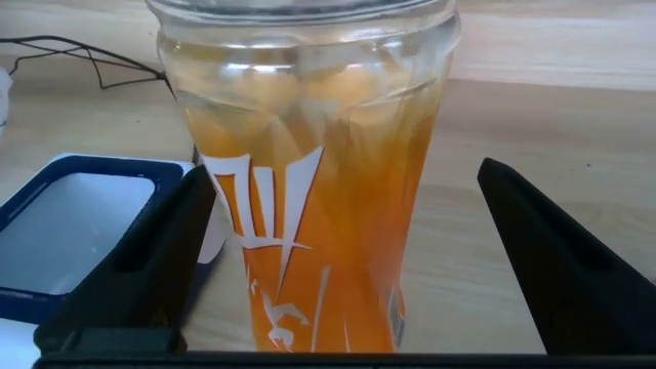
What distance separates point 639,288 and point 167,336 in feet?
0.312

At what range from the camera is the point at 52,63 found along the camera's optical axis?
556 mm

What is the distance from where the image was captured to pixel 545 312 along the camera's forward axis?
0.277ft

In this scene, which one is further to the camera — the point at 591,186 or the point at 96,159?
the point at 591,186

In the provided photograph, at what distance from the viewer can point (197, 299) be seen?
20.2 cm

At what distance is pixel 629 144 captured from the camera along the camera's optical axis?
289 mm

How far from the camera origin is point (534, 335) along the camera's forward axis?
176mm

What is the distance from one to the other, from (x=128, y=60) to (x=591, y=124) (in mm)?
615

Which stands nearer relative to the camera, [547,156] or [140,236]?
[140,236]

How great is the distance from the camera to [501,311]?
186 mm

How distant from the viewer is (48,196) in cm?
17.9

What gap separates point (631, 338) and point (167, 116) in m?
0.415

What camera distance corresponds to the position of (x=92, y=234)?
0.157 meters

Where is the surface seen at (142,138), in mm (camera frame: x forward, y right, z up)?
(349, -189, 47)

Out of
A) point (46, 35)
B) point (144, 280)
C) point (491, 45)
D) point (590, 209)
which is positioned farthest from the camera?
point (46, 35)

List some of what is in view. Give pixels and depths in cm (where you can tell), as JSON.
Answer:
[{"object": "white scanner", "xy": [71, 231], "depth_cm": 16.0}, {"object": "orange drink bottle", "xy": [319, 205]}]

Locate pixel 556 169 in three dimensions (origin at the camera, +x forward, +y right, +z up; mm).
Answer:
(272, 189, 12)

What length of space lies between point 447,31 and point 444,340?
355 mm
